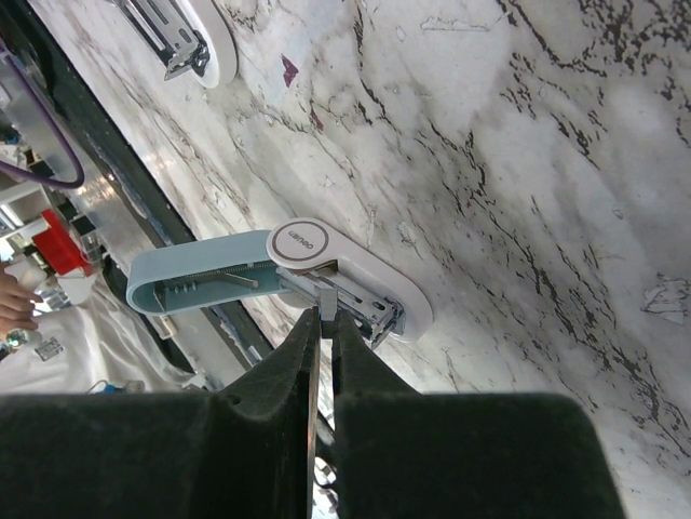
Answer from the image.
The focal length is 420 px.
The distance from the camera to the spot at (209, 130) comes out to 19.4 cm.
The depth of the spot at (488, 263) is 11.5 cm.
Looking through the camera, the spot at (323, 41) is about 11.3 cm away.
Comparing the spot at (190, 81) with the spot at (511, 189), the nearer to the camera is the spot at (511, 189).
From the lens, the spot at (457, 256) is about 12.3 cm away.
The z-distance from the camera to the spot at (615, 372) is 10.5 cm.
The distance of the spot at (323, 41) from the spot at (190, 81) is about 9.3 cm.
